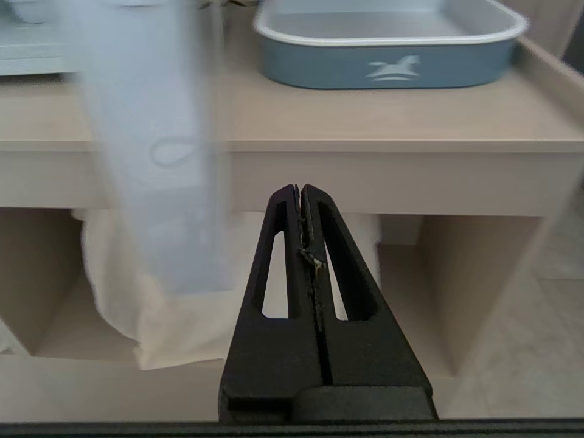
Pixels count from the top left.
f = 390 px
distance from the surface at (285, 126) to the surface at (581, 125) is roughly 12.0 inches
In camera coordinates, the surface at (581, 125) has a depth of 16.5 inches.
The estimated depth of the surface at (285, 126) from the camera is 16.6 inches.
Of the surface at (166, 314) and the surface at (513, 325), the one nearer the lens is the surface at (166, 314).
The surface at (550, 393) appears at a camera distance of 44.9 inches.
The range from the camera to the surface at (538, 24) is 38.6 inches.
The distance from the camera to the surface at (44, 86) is 19.7 inches.
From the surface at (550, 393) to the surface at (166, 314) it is 42.7 inches.
